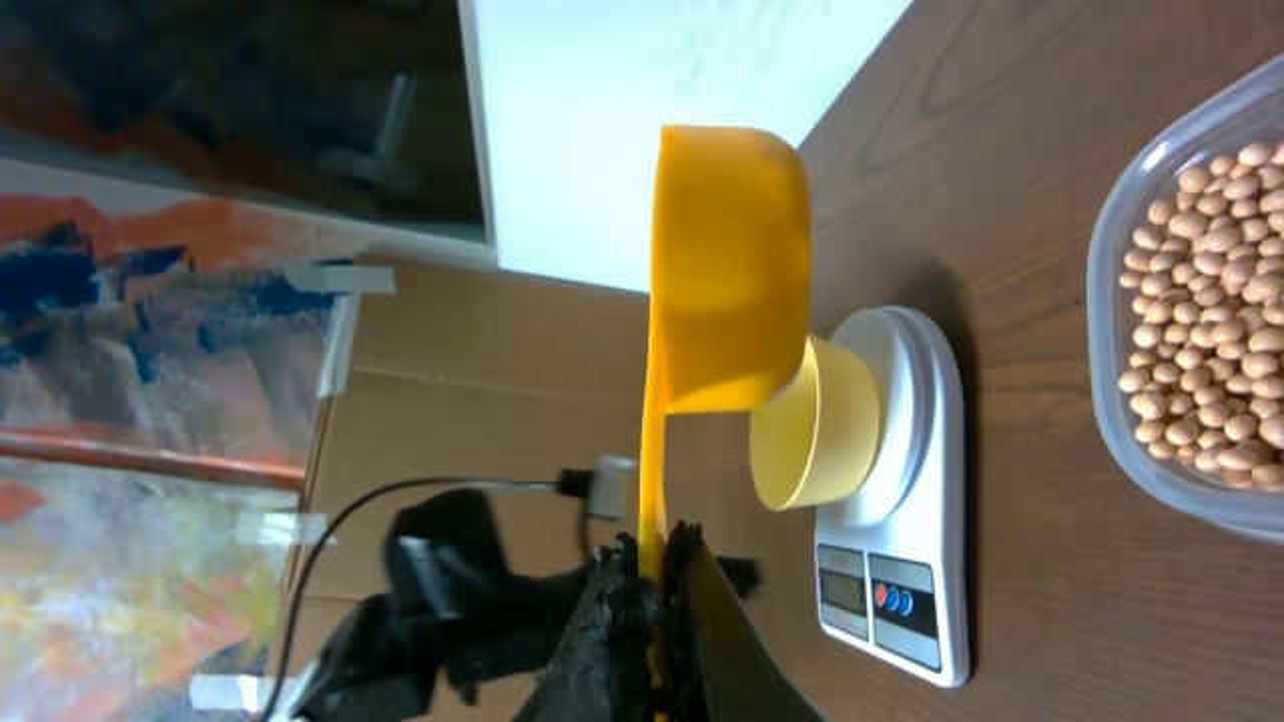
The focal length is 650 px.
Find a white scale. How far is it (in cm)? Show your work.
Pixel: (889, 532)
Edge pixels: (884, 307), (894, 664)
Apparent size = √((894 - 884)² + (664 - 307)²) = 357 px
Real size ≈ 21.2 cm
Distance from the camera = focal length · real size / apparent size = 650 · 21.2 / 357 = 38.6 cm
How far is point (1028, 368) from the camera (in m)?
0.329
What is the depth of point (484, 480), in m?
1.141
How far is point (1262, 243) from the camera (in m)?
0.174
